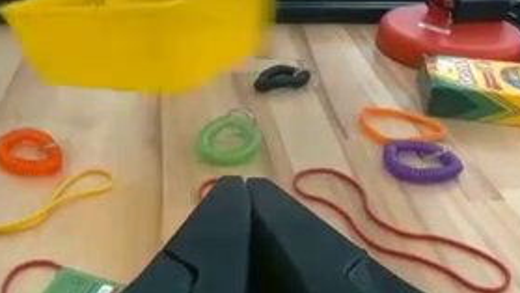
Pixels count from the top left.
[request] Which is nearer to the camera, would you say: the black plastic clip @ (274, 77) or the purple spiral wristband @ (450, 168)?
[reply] The purple spiral wristband
